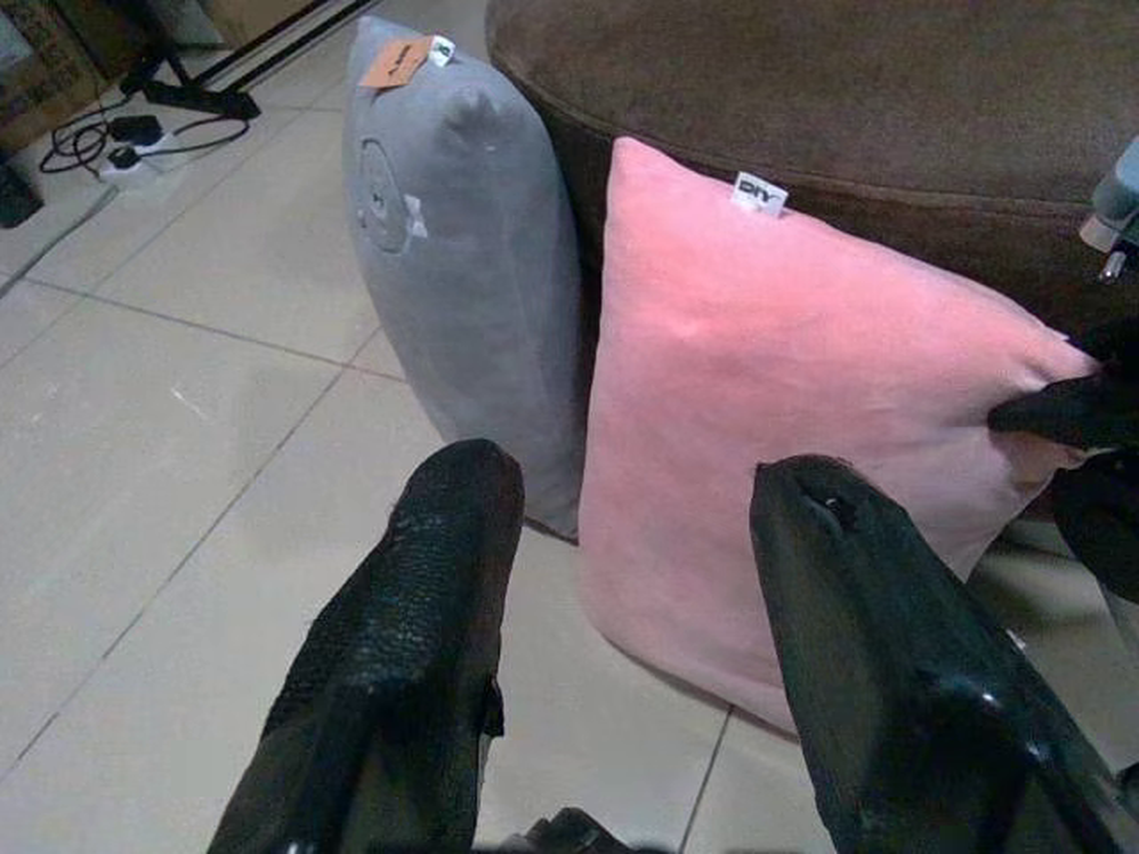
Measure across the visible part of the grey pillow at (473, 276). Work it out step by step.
Actual span ~ 15.8 cm
Opposite edges: (369, 288), (578, 265)
Span in pixels = sqrt((578 - 369)**2 + (288 - 265)**2) = 210 px
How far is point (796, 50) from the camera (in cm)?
38.5
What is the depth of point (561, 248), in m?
0.50
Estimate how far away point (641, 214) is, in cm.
39.1
